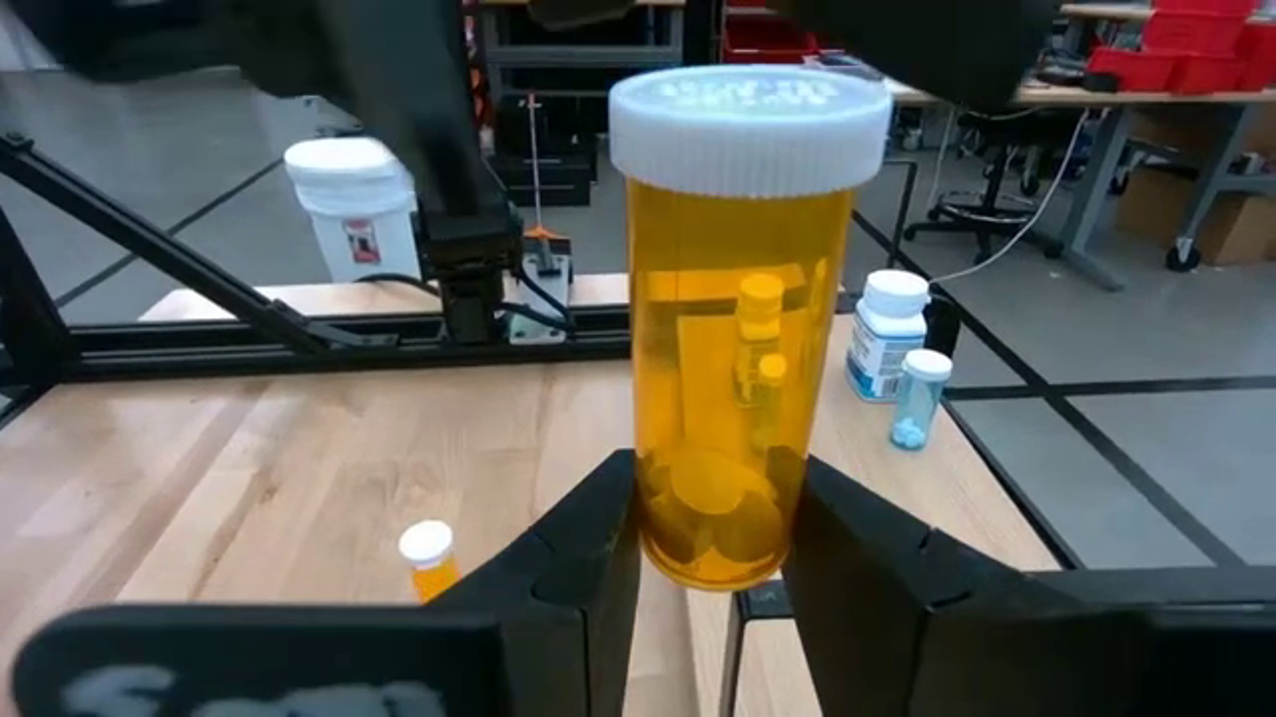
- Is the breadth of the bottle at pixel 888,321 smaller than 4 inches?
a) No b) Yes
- b)
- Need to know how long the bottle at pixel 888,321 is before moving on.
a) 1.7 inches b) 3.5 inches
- b)
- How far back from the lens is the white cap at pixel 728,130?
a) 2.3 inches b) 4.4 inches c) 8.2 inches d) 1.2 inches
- a)
